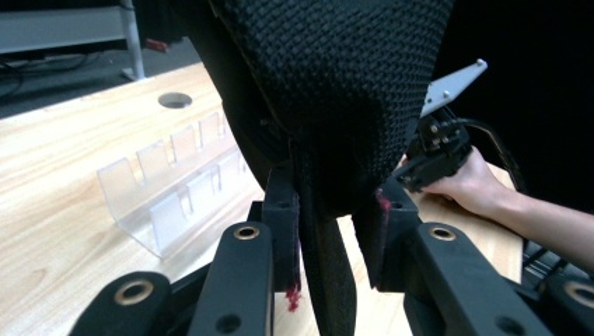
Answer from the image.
**how far between the point at (381,143) and the point @ (336,90)
Measure in millimeters. Leave out the unit.**
19

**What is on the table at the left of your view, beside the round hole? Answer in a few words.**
A clear plastic rack with slots

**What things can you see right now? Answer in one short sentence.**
I can see black textured fabric between my gripper's fingers, a slotted clear plastic holder, a wooden table with a round hole, and a person's hand by a black device.

**From this vantage point, how far off is the point @ (336,90) in millimeters? Leave out the unit.**
65

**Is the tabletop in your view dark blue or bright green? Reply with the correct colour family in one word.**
Neither—tan.

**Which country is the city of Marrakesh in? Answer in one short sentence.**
Marrakesh is in Morocco.

**Estimate the distance from the camera to the point at (478,174). Measure in millimeters. Leave out the unit.**
370

